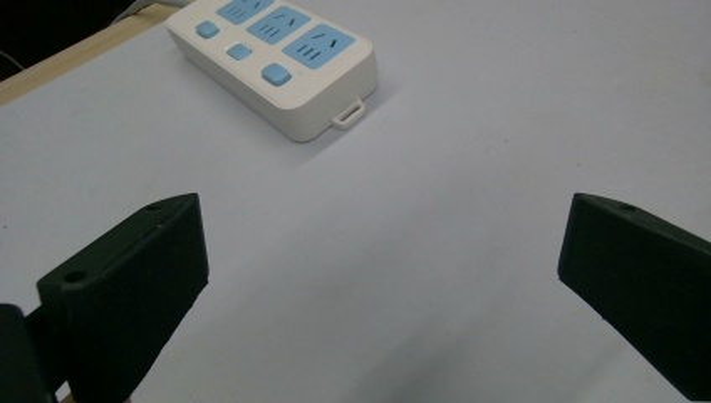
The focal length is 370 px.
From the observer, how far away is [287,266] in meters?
0.176

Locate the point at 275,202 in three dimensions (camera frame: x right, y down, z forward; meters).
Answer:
(-0.043, 0.000, 0.197)

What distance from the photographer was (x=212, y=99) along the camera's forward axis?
255 mm

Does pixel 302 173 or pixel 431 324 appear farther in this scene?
pixel 302 173

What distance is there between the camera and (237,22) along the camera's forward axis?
249 mm

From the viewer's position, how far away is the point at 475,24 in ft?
0.817

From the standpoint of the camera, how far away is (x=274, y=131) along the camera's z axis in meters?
0.226

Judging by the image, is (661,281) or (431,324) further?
(431,324)

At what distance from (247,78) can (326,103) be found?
52mm

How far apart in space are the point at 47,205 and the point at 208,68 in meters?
0.134

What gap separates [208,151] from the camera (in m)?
0.227

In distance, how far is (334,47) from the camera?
21.3cm

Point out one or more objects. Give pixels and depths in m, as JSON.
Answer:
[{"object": "power strip", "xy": [274, 57], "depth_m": 0.219}]

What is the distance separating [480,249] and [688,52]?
0.566 ft

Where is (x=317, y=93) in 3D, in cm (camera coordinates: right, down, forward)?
(-2.1, -5.8, 19.6)

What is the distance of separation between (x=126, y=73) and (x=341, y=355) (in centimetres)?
28.6

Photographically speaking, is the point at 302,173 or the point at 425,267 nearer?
the point at 425,267

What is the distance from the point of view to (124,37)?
14.55 inches
